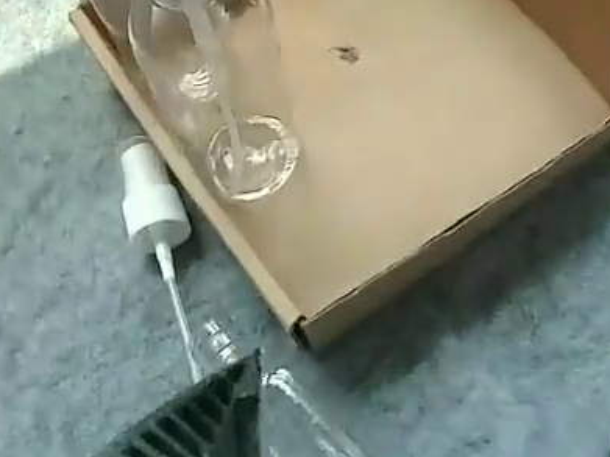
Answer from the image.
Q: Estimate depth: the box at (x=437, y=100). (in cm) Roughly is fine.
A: 27 centimeters
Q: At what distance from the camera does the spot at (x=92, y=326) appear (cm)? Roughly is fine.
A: 26 centimeters
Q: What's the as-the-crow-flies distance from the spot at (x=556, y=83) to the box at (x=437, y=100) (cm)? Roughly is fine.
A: 4 centimeters
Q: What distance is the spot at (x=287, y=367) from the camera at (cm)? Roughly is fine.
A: 24 centimeters
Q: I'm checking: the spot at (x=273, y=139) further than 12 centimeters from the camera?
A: Yep
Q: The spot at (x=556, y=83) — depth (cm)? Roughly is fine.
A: 27 centimeters
